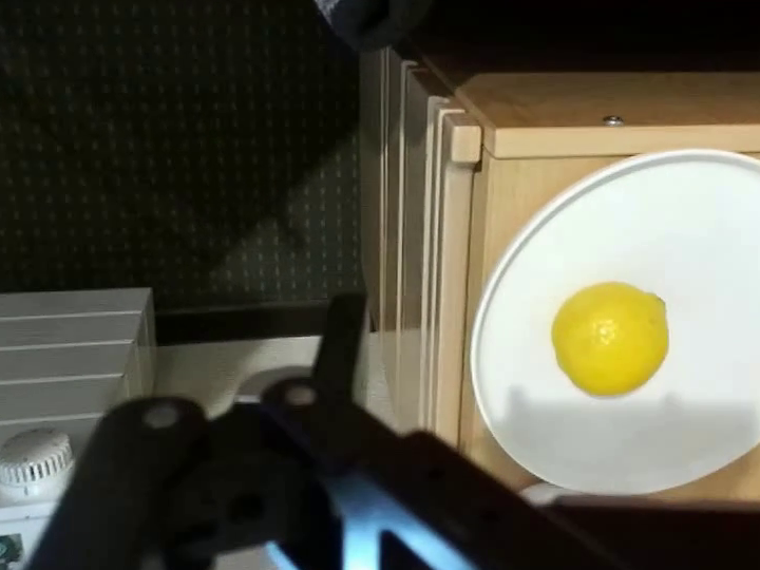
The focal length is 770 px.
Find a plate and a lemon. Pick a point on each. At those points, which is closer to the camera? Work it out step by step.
Plate: at (719, 247), depth ≈ 51.8 cm
Lemon: at (609, 339), depth ≈ 46.4 cm
Comparison: 46.4 < 51.8
Closer: lemon
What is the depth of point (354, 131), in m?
1.216
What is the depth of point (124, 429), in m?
0.102
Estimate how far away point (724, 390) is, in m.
0.563
